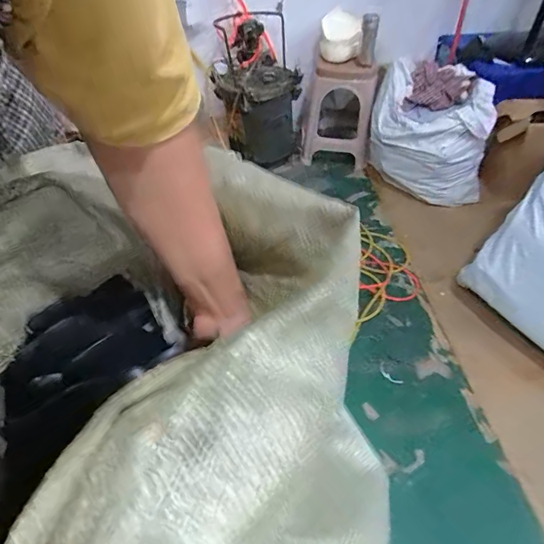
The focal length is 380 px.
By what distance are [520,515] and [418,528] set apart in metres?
0.230

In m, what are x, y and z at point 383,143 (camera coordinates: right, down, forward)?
(0.476, -0.546, 1.600)

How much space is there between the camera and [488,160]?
60.34 inches

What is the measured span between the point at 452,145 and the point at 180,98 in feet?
4.833

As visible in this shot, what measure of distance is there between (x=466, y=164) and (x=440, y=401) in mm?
915

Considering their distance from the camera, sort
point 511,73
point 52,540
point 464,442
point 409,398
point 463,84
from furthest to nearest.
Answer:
point 511,73
point 463,84
point 409,398
point 464,442
point 52,540

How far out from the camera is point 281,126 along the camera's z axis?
160.8 centimetres

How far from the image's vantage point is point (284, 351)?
0.808 ft

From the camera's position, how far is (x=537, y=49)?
4.451 ft

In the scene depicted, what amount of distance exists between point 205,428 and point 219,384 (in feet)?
0.084

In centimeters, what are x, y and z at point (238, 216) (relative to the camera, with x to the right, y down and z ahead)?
(-3.4, -5.5, 37.6)

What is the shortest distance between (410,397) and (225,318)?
90.5 centimetres

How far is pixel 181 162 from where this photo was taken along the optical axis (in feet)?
1.032

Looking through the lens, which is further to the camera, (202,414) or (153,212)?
(153,212)

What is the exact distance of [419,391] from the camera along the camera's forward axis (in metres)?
1.111

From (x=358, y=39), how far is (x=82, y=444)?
1.733 metres

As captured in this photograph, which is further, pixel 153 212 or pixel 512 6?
pixel 512 6

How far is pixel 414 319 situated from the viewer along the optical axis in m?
1.269

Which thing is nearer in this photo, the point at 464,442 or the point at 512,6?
the point at 464,442

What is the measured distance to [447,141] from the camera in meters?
1.486

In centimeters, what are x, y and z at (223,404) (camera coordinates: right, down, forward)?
(-2.7, 7.3, 20.8)

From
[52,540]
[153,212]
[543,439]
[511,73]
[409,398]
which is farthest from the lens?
[511,73]

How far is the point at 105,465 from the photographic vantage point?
19.2cm
